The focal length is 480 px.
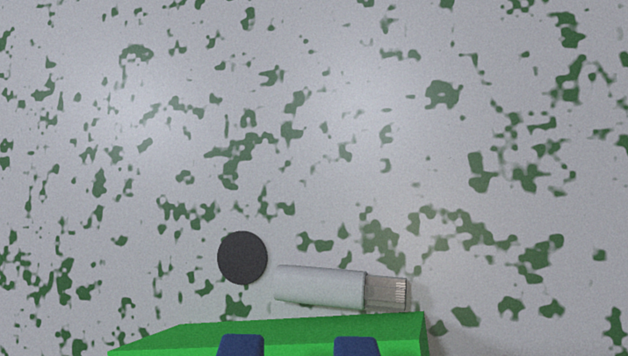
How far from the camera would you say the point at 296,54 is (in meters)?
0.209

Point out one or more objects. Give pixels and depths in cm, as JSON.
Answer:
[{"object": "coin", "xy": [241, 257], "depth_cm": 20.4}, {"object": "plug", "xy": [338, 287], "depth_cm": 18.2}]

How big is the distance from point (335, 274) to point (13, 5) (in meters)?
0.226

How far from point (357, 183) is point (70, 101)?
152mm

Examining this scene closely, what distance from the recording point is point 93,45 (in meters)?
0.237

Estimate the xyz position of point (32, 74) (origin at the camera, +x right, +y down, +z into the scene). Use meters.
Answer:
(-0.148, -0.054, 0.245)

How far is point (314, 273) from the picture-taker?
0.609ft

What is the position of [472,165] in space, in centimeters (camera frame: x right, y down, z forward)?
(6.1, -0.5, 18.7)

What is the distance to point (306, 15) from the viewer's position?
0.210 meters

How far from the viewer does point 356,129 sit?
19.9 cm

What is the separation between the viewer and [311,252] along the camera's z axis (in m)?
0.199

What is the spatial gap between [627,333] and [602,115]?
76 mm

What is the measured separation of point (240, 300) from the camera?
0.205m

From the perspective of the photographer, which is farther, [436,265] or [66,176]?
[66,176]

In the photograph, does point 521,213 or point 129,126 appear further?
point 129,126

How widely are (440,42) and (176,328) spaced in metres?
0.159
